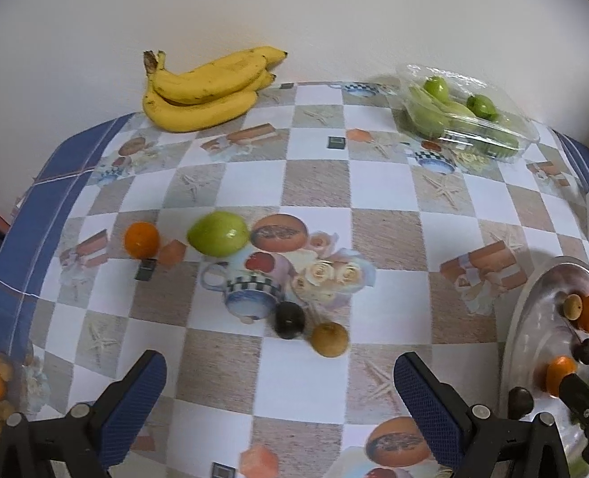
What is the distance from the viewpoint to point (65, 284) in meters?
0.248

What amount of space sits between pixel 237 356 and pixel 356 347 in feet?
0.303

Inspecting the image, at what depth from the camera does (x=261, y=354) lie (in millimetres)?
196

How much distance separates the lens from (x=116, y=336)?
211mm

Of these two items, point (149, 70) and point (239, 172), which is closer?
point (239, 172)

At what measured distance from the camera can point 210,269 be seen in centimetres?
23.8

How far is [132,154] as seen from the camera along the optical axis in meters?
0.353

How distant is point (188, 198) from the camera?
0.284 meters

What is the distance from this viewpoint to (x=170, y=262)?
24.7 cm

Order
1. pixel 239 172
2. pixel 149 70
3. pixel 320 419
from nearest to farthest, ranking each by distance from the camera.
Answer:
pixel 320 419 → pixel 239 172 → pixel 149 70

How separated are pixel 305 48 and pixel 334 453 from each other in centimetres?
49.0

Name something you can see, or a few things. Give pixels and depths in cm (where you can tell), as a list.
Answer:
- dark fruit [290,320]: 18.8 cm
- bowl [540,315]
- green apple [219,233]: 21.9 cm
- brown fruit [330,338]: 17.7 cm

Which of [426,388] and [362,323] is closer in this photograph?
[426,388]

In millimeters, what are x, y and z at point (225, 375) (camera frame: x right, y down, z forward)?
(-53, 105, 189)

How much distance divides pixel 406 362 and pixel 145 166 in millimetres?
374

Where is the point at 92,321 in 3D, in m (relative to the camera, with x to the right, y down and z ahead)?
(-0.211, 0.081, 0.220)

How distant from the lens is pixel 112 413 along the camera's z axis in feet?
0.180

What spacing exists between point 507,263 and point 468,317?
0.078m
